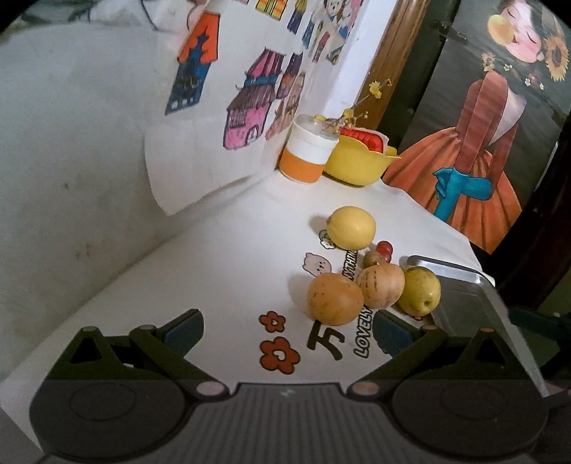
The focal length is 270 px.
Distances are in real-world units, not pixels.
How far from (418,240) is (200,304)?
1.343 feet

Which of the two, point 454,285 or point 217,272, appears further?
point 454,285

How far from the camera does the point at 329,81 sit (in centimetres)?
52.5

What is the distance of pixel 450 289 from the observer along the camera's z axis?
13.51 inches

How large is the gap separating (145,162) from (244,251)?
0.435ft

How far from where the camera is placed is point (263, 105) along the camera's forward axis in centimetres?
26.1

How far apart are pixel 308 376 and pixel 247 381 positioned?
4.5 cm

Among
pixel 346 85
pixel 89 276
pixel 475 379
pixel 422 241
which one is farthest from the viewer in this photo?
pixel 346 85

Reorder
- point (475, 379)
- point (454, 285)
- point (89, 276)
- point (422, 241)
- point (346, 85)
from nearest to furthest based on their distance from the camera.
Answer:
point (475, 379) < point (89, 276) < point (454, 285) < point (422, 241) < point (346, 85)

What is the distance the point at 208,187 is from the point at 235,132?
0.064 metres

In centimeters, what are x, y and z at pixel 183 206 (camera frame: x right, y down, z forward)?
(-8.3, -3.3, 19.8)

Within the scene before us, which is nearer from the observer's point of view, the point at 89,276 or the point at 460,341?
the point at 460,341

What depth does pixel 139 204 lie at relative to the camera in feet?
0.569

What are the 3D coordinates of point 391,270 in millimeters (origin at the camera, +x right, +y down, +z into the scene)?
(100, 21, 241)

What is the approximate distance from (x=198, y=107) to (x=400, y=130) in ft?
2.650

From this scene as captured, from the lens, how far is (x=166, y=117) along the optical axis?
154 millimetres

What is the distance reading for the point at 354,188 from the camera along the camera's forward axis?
1.781 feet

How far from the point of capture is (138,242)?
191 millimetres

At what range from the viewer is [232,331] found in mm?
184

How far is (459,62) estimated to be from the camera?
0.579 meters

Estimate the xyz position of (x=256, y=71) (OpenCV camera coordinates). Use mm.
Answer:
(-30, -168, 210)

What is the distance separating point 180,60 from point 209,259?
16.8 centimetres

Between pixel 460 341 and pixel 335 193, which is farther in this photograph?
pixel 335 193
